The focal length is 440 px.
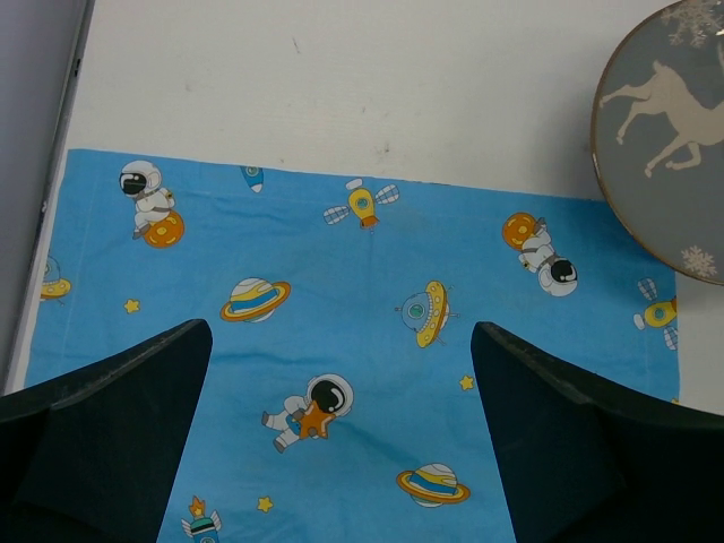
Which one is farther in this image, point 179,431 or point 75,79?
point 75,79

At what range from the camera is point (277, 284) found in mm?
376

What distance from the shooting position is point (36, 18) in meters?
0.40

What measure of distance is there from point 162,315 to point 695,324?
1.529 ft

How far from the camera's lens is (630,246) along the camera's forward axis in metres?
0.40

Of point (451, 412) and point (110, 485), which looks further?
point (451, 412)

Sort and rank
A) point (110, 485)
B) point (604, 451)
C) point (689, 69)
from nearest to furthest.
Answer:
point (604, 451) < point (110, 485) < point (689, 69)

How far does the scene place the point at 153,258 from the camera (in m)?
0.37

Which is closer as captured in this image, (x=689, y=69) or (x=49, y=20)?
(x=689, y=69)

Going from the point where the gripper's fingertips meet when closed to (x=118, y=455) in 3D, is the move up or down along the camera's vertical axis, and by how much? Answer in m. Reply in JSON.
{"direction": "down", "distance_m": 0.021}

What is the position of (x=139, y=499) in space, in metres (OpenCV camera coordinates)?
(-0.051, 0.051, 0.102)

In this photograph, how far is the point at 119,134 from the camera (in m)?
0.39

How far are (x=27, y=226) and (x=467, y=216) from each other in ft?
1.34

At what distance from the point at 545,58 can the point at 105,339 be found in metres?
0.48

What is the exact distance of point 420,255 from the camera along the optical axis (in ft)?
1.27

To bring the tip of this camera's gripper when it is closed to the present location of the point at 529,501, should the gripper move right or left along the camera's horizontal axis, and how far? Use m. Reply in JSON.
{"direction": "right", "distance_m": 0.045}

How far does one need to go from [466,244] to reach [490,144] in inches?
3.94

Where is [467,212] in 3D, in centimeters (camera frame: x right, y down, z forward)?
(9.9, -6.0, 39.7)

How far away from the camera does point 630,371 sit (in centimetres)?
38.2

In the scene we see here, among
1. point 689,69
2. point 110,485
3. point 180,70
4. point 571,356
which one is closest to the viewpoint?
point 110,485

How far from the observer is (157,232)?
37.9cm

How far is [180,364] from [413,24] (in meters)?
0.42

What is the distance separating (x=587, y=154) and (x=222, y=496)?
1.438 ft

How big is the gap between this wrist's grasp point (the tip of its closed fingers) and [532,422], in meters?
0.07

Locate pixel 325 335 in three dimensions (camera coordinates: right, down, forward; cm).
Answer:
(-2.7, 4.7, 37.1)

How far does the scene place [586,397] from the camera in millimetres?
81

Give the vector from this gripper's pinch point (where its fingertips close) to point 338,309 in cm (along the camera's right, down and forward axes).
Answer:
(-1.0, 0.9, 22.6)
